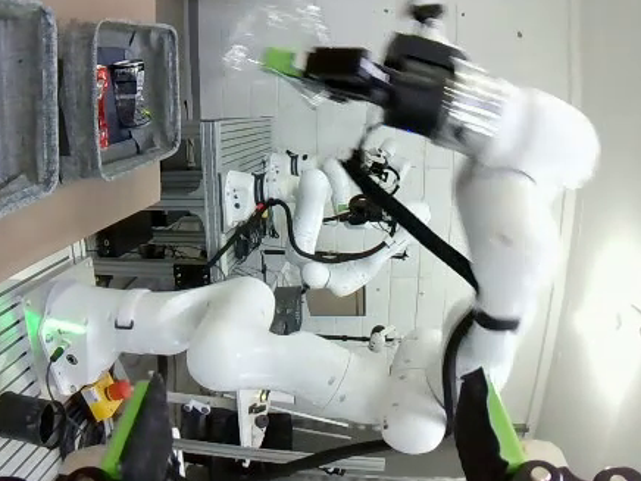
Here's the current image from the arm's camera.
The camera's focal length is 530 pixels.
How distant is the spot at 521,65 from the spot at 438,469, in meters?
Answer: 2.95 metres
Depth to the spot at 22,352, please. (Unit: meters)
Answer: 0.80 metres
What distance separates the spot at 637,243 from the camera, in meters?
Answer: 2.46 metres
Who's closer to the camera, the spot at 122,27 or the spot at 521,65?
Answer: The spot at 122,27
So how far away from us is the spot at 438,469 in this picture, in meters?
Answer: 3.69 metres
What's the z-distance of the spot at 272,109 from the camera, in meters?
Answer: 3.61 metres
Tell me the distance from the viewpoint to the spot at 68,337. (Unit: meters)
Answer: 0.84 metres
